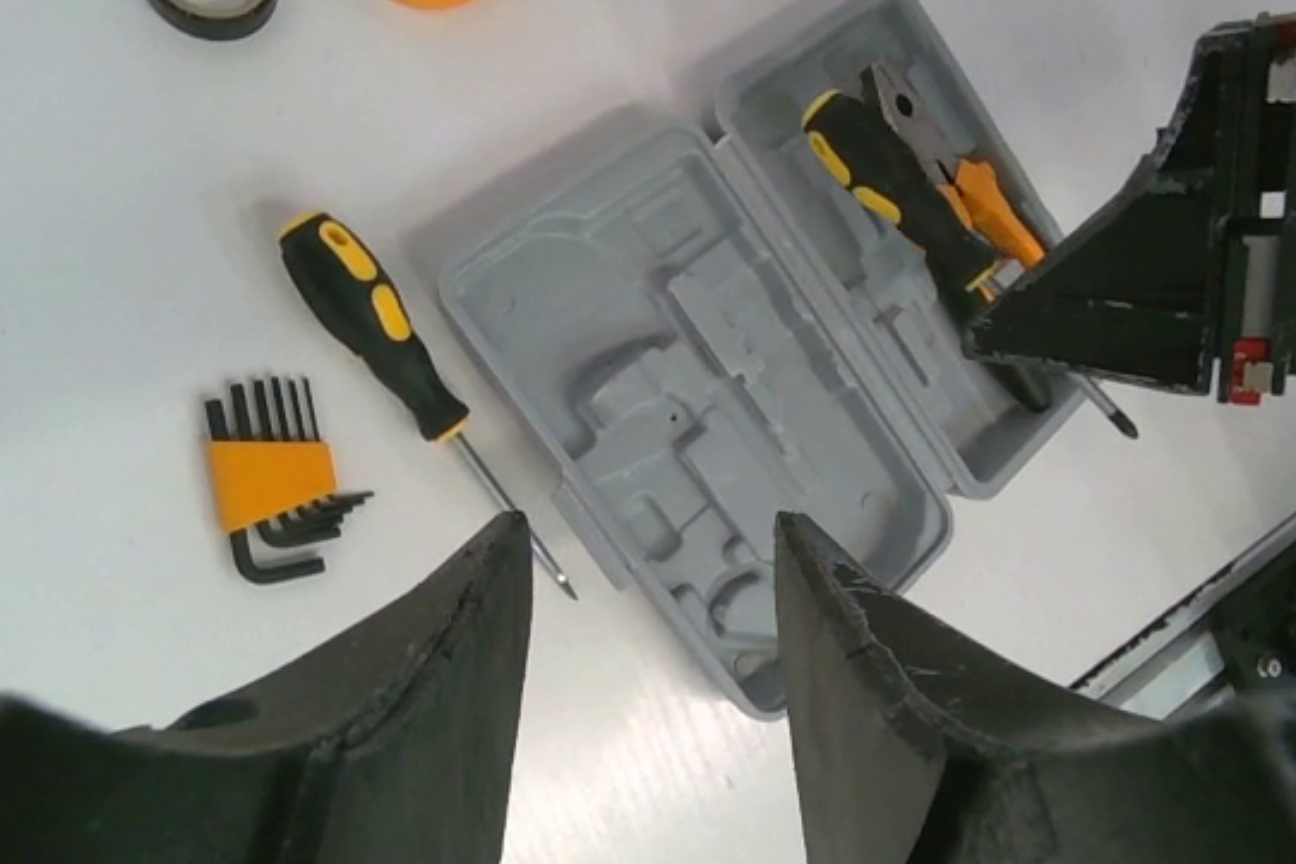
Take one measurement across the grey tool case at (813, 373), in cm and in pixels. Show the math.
True size ≈ 20.0 cm
Opposite edges: (656, 127), (931, 558)
Apparent size = √((931 - 656)² + (558 - 127)²) = 511 px
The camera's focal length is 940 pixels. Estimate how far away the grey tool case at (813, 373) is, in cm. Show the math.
Depth = focal length × true size / apparent size = 940 × 20.0 / 511 = 36.8 cm
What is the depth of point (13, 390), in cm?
27.3
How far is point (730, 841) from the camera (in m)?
0.35
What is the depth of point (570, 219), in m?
0.34
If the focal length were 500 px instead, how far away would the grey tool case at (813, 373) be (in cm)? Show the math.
Depth = focal length × true size / apparent size = 500 × 20.0 / 511 = 19.6 cm
